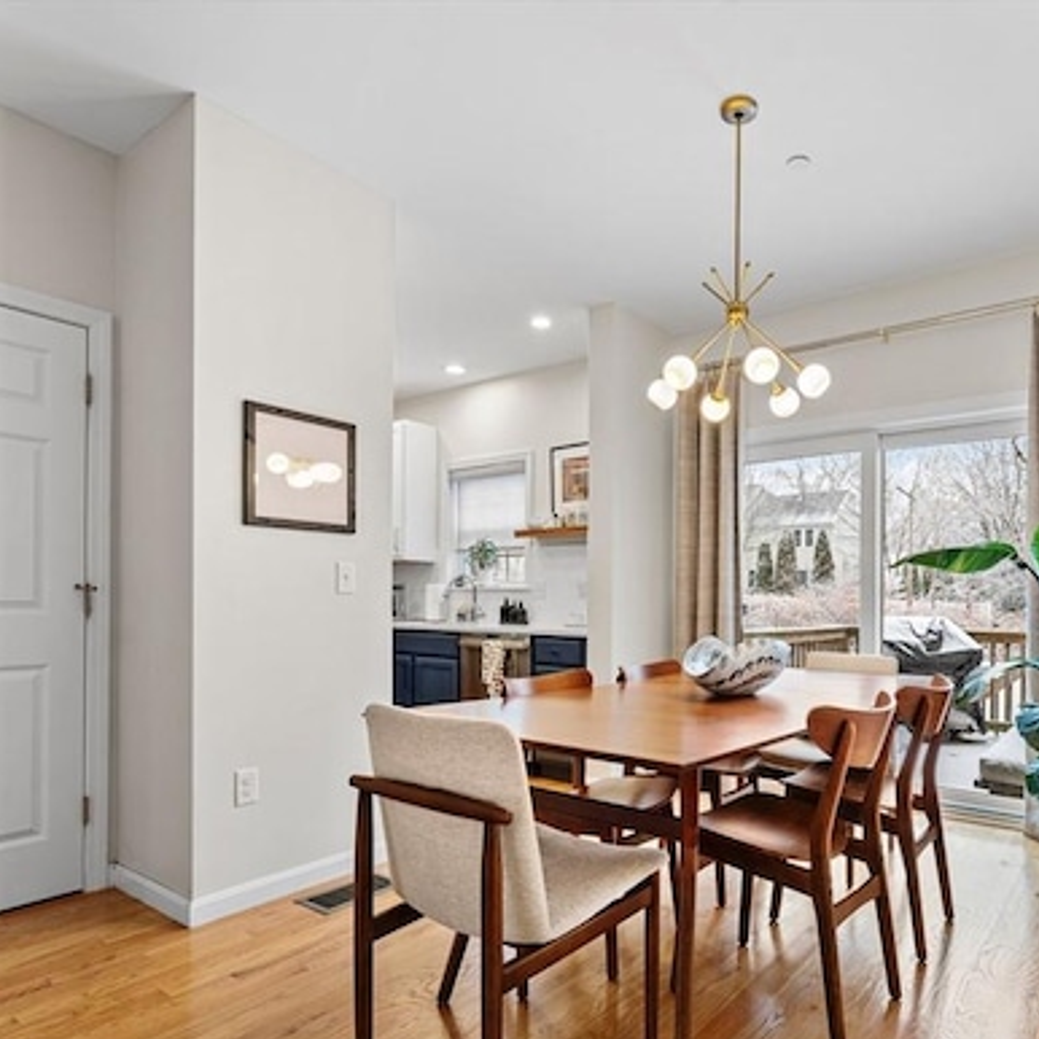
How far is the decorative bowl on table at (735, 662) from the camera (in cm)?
226.0
